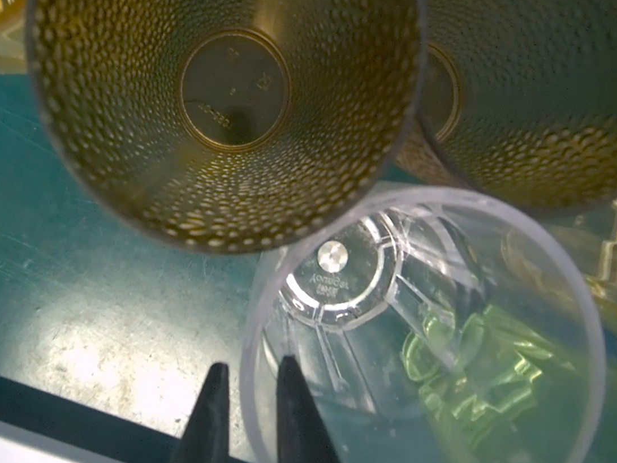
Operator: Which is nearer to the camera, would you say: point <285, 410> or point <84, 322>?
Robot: Point <285, 410>
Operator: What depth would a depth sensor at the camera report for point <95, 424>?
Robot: 18.0 cm
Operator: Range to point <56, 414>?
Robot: 17.5 cm
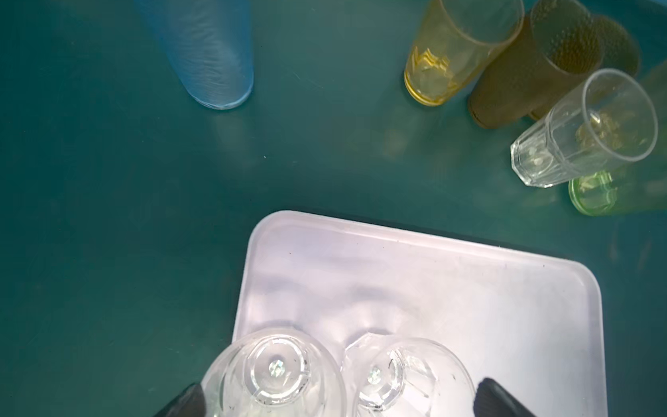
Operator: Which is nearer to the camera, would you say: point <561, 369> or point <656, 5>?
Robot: Point <561, 369>
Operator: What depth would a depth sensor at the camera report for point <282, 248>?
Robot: 24.6 cm
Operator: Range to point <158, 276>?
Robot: 22.7 cm
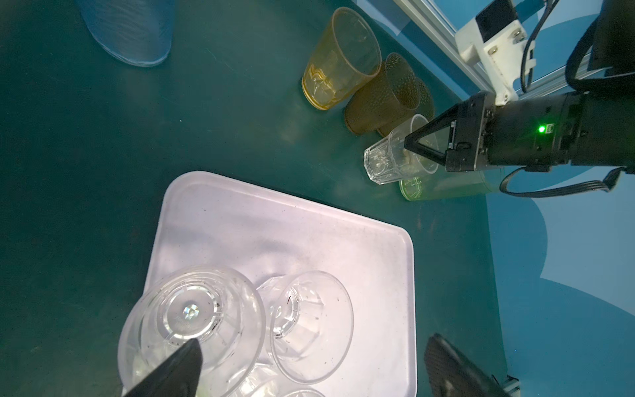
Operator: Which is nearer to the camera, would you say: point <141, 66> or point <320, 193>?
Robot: Point <141, 66>
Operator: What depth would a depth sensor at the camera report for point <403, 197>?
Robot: 42.8 cm
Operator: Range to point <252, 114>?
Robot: 27.9 cm
